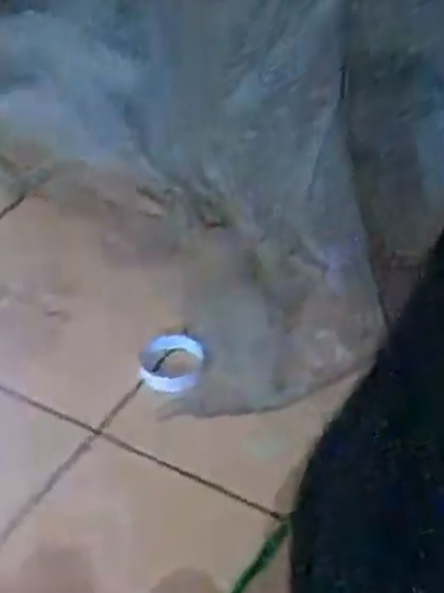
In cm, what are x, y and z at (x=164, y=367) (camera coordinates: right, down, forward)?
(-6.9, 8.7, 100.4)

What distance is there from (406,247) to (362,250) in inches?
2.78

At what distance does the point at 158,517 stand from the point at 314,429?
0.679 feet

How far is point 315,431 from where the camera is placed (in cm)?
93.2

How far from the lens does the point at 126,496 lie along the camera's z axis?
0.859 meters

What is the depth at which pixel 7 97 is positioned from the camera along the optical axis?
1.275m

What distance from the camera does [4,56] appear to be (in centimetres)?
126.2

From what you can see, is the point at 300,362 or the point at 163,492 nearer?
the point at 163,492

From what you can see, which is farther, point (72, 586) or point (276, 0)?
point (276, 0)

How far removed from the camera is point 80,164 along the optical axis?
1.404 m

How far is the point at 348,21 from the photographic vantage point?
931mm

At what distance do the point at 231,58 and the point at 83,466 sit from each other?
1.545 ft

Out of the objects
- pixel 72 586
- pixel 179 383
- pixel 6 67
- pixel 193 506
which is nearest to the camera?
pixel 72 586

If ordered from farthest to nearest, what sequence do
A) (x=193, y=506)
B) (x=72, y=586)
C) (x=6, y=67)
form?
1. (x=6, y=67)
2. (x=193, y=506)
3. (x=72, y=586)

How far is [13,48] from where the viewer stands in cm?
119.7

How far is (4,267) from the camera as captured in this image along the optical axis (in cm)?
132.2

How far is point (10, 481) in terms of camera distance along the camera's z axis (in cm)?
104.0

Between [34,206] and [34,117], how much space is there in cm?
14.4

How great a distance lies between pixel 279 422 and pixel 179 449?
116 millimetres

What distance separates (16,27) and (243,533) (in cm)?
74.5

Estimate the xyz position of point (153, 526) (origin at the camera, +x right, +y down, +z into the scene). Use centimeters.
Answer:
(-6.9, 23.3, 82.8)

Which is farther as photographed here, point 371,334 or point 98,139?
point 98,139

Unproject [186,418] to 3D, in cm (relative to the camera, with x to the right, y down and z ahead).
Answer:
(-4.0, 14.1, 95.6)
